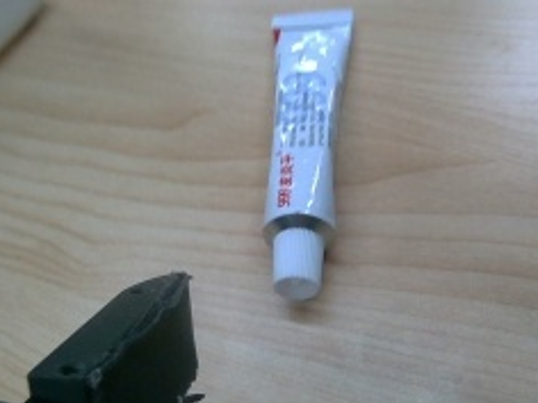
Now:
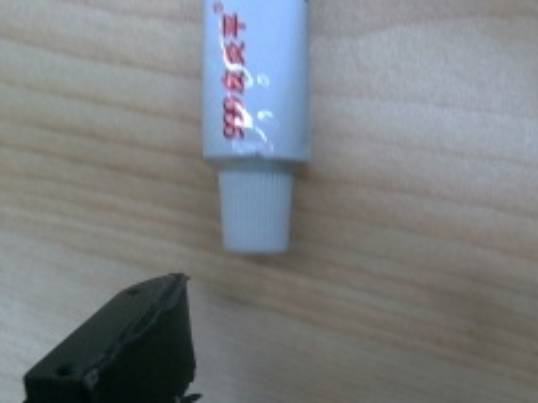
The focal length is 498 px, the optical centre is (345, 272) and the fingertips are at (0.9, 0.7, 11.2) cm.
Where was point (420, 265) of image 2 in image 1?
[430, 317]
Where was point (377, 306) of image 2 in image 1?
[398, 351]
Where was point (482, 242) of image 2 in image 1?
[479, 297]
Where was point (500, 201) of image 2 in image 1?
[487, 267]
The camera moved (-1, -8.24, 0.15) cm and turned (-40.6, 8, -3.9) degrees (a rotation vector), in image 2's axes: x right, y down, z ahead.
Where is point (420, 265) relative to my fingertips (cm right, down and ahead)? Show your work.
In image 1: (430, 317)
Lens distortion: small
Without the rotation = (430, 317) rotated by (40.6, -8, 3.9) degrees = (377, -75)
Parallax in y = -75 - 265 = -340 px
Pixels from centre = -75 - 272 = -347 px
Depth = (focal length * move down - pixels from centre * move ahead) / parallax = (498 * (-8.24) - (-347) * 0.15) / (-340) = (-4103.52 - (-52.05)) / (-340) = -4051.47 / (-340) = 11.9 cm
Right of the camera = (x - centre x) * depth / focal length = (420 - 345) * 11.9 / 498 = 1.8 cm
Down from the camera = (y - centre y) * depth / focal length = (265 - 272) * 11.9 / 498 = -0.2 cm
Offset = (right, down, depth) - fingertips = (1.8, -0.2, 11.9) - (0.9, 0.7, 11.2) = (0.9, -0.9, 0.7) cm
Between the fingers? maybe
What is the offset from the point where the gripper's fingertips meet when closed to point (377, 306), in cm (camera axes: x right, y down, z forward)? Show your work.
In image 1: (398, 351)
Lens distortion: small
Without the rotation = (398, 351) rotated by (40.6, -8, 3.9) degrees = (335, -32)
Parallax in y = -32 - 306 = -338 px
Pixels from centre = -32 - 272 = -304 px
Depth = (focal length * move down - pixels from centre * move ahead) / parallax = (498 * (-8.24) - (-304) * 0.15) / (-338) = (-4103.52 - (-45.6)) / (-338) = -4057.92 / (-338) = 12.0 cm
Right of the camera = (x - centre x) * depth / focal length = (377 - 345) * 12.0 / 498 = 0.8 cm
Down from the camera = (y - centre y) * depth / focal length = (306 - 272) * 12.0 / 498 = 0.8 cm
Offset = (right, down, depth) - fingertips = (0.8, 0.8, 12.0) - (0.9, 0.7, 11.2) = (-0.1, 0.1, 0.8) cm
Between the fingers? maybe
